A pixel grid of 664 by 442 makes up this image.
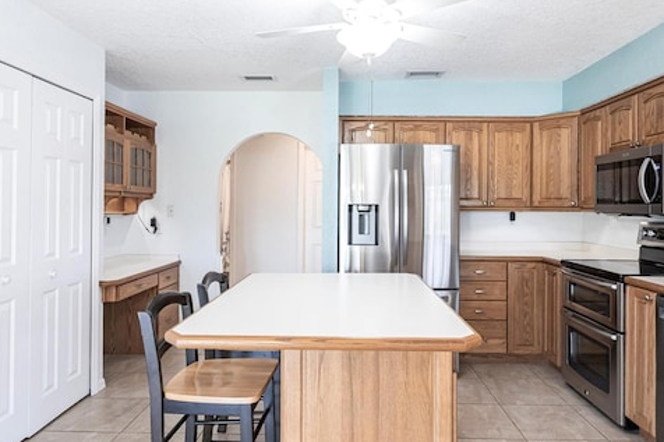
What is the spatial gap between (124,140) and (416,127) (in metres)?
2.46

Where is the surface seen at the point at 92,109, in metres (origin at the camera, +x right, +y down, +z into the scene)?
(-1.62, -0.76, 3.55)

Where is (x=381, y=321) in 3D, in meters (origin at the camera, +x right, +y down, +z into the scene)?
(0.17, 0.35, 1.81)

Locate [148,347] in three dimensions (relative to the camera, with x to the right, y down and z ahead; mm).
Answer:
(-654, 454, 1862)

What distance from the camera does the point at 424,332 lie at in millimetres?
1644

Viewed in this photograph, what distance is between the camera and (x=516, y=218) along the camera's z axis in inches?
191

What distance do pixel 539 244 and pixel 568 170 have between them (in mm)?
799

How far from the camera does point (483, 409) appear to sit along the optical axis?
3.31 metres

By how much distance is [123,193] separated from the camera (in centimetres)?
435

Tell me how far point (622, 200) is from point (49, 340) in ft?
12.1

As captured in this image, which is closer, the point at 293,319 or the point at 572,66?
the point at 293,319

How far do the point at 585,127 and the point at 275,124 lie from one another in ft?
9.14

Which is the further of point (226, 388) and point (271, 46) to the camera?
point (271, 46)

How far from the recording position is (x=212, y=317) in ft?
6.24

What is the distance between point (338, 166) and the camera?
4.28m

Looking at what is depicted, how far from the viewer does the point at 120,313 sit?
4.52 m

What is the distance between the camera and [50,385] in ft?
10.2

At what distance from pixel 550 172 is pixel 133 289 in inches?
140

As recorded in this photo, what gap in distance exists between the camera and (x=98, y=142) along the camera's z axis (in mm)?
3594

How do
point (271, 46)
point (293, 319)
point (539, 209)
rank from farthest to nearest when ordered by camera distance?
point (539, 209) > point (271, 46) > point (293, 319)

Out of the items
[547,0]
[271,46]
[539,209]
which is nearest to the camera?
[547,0]

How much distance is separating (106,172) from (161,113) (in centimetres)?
132
